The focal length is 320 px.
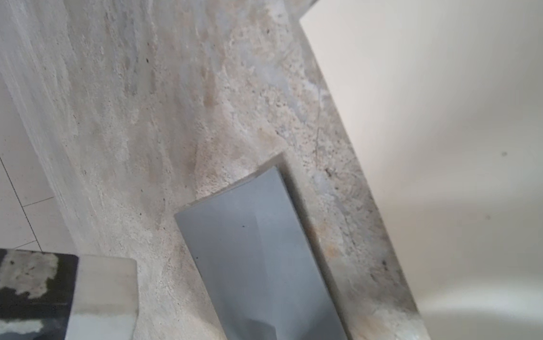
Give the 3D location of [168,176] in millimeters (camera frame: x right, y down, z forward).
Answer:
(-63, 5, 202)

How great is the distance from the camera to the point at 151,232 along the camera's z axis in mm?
256

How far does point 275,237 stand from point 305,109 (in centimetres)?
5.5

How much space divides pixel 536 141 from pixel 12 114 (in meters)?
0.743

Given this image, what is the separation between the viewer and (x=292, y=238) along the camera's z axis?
12.8 cm

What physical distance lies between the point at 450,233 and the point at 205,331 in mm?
208

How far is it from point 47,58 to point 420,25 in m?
0.348

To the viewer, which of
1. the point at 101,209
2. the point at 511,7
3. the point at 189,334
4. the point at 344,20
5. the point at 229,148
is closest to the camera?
the point at 511,7

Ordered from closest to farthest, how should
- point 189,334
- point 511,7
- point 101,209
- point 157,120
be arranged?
point 511,7 < point 157,120 < point 189,334 < point 101,209

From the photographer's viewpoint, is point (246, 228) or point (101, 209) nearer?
point (246, 228)

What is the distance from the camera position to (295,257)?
0.129m

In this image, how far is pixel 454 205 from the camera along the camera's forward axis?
0.248ft

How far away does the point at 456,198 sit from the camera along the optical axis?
75mm

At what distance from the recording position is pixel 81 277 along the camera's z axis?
111 mm

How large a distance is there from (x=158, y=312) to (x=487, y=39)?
336 mm

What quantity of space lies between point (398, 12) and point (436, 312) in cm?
7.5

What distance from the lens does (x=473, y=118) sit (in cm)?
6.9

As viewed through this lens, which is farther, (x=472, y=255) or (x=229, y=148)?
(x=229, y=148)

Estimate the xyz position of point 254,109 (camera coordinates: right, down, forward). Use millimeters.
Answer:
(-6, -21, 126)

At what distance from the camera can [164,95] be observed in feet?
0.576

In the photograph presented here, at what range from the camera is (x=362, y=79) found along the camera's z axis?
0.085 metres

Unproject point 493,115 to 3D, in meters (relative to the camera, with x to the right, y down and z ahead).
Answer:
(0.047, -0.011, 0.066)

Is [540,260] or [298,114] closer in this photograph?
[540,260]
